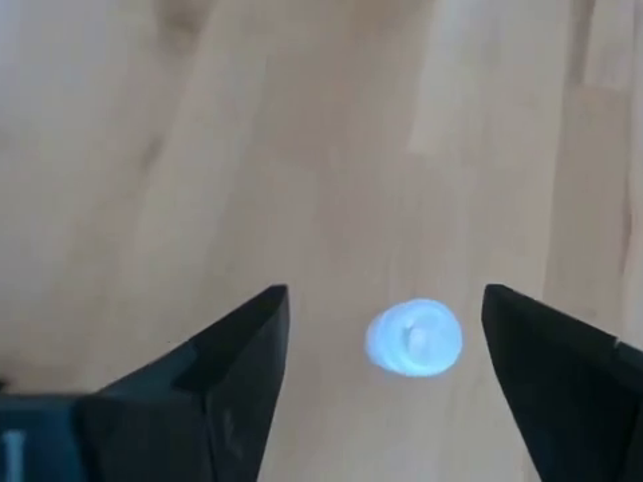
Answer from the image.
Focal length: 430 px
From the hand's current position, the small white medicine bottle @ (413,339) is to the right.
